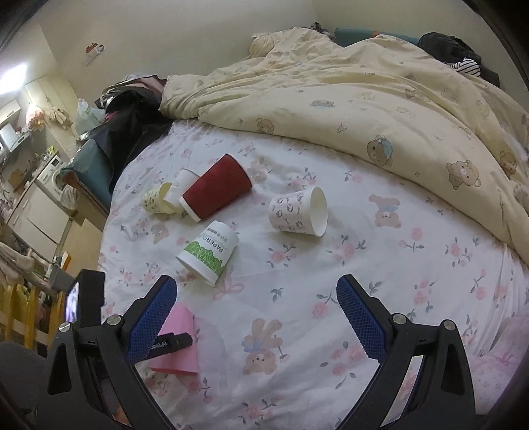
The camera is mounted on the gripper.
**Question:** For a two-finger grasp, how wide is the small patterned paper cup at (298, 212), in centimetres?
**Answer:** My estimate is 6.0 centimetres.

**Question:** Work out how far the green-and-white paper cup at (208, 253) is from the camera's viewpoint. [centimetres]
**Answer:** Around 27.0 centimetres.

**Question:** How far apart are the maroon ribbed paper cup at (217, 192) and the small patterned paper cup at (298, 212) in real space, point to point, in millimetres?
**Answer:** It's about 161 millimetres.

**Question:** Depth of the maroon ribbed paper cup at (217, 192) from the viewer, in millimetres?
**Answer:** It's 359 millimetres away.

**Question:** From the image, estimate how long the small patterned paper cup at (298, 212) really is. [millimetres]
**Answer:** Around 89 millimetres long.

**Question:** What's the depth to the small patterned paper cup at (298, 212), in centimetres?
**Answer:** Maybe 26.6 centimetres.

